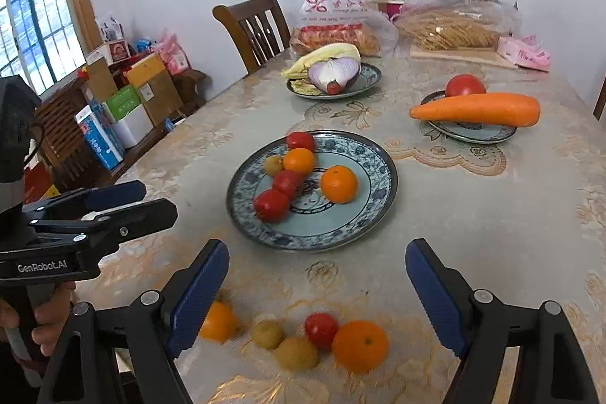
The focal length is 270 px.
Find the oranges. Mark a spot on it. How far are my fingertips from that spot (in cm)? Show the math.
Where the fingertips would meet: pixel (320, 244), depth ≈ 12.9 cm
Oranges: pixel (338, 183), depth ≈ 24.2 cm
Ahead = object depth - fingertip depth = 24.2 - 12.9 = 11.3 cm
Right of the fingertips ≈ 1.7 cm
Down from the fingertips ≈ -2.4 cm
Straight-line distance = sqrt(ahead^2 + right^2 + down^2) = sqrt(11.3^2 + 1.7^2 + (-2.4)^2) = 11.7 cm
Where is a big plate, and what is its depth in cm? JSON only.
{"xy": [369, 155], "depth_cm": 29.6}
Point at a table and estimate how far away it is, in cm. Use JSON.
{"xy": [536, 226], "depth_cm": 19.6}
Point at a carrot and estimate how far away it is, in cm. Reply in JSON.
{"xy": [475, 109], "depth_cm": 28.6}
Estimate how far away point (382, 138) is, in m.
0.340
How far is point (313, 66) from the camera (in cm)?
44.0
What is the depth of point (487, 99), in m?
0.281
